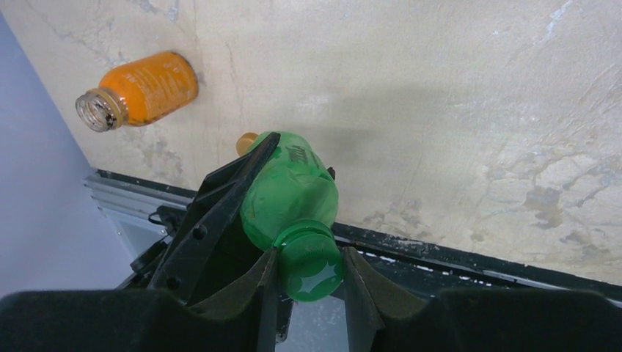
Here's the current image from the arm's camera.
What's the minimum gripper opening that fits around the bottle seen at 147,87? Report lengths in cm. roughly 6.0 cm
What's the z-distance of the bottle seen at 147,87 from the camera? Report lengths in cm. roughly 31.4 cm
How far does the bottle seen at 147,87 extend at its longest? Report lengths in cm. roughly 12.2 cm
